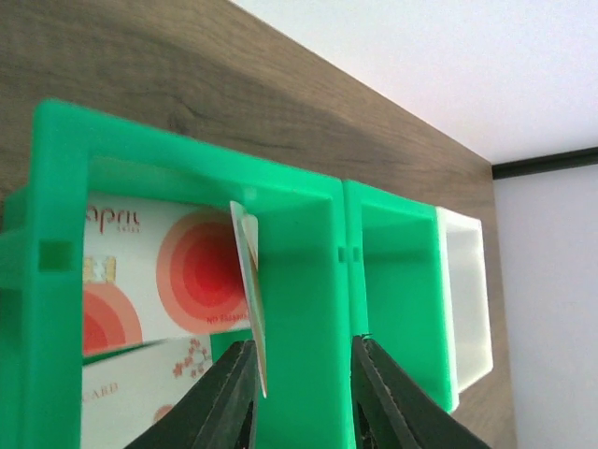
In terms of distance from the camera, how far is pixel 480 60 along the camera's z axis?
0.331m

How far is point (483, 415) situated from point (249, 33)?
0.624 m

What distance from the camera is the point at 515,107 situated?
0.454 m

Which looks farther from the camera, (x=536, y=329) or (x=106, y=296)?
(x=536, y=329)

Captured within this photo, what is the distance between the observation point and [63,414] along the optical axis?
7.8cm

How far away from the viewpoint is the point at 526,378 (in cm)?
75.5

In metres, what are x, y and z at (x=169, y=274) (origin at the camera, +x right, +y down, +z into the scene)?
(-0.053, 0.019, 0.146)

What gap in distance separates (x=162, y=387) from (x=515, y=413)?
0.809m

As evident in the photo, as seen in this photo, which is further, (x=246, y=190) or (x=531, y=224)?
(x=531, y=224)

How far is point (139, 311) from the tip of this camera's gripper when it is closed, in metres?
0.073

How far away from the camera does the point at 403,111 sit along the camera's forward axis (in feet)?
1.435

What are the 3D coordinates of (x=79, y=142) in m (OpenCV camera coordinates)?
(-0.053, -0.020, 0.086)

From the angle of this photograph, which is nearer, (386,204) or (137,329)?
(137,329)

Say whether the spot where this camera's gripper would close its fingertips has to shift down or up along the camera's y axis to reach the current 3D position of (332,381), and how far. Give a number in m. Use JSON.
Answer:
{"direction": "down", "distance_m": 0.032}

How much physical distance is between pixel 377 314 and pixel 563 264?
64.3cm

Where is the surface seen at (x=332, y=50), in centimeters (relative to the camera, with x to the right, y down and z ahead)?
(2.4, -14.7, 30.4)

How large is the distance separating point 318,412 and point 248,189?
4.08 inches

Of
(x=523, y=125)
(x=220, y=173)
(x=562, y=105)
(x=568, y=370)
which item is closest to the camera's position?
(x=220, y=173)

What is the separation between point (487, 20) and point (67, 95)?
283mm

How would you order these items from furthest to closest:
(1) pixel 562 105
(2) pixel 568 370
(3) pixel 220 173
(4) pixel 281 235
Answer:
(2) pixel 568 370
(1) pixel 562 105
(4) pixel 281 235
(3) pixel 220 173

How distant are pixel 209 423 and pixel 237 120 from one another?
0.201 m

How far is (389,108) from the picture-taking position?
16.03 inches

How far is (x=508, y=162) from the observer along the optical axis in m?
0.773

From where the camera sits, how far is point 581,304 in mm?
703

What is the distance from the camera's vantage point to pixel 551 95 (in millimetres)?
423

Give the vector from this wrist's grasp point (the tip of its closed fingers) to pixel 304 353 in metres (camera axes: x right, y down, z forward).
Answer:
(0.000, 0.023, 0.073)

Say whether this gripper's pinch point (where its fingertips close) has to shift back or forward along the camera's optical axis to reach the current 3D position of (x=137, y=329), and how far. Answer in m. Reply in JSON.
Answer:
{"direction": "forward", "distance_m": 0.039}
